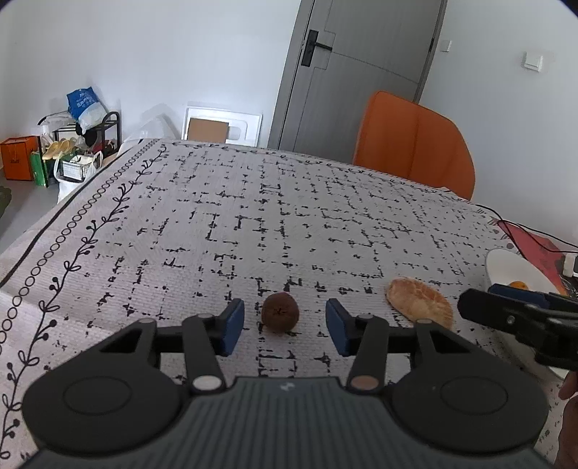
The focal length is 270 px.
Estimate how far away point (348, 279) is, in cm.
22.1
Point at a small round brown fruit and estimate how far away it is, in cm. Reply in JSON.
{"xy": [280, 311], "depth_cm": 16.4}
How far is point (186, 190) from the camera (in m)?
0.281
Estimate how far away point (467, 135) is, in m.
1.052
